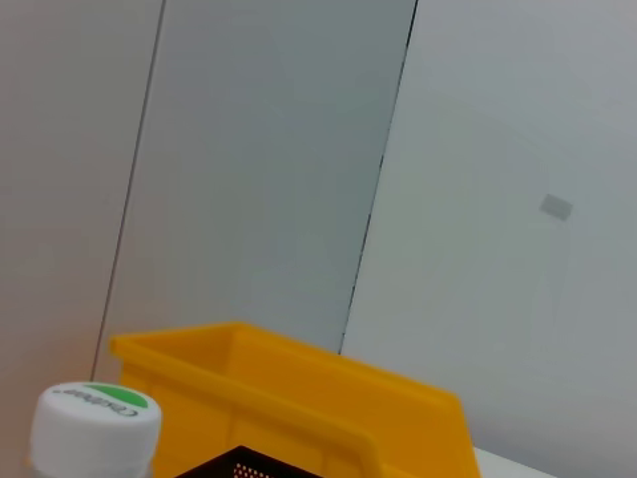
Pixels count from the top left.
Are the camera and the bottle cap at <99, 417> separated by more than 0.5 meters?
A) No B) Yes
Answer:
A
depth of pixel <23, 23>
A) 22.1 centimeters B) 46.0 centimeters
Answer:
B
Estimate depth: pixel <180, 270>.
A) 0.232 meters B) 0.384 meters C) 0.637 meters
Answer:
C
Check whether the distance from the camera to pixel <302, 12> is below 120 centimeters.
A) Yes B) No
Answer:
A
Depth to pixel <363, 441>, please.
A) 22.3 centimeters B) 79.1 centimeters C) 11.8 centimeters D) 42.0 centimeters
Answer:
D
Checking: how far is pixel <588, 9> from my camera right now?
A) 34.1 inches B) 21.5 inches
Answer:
A
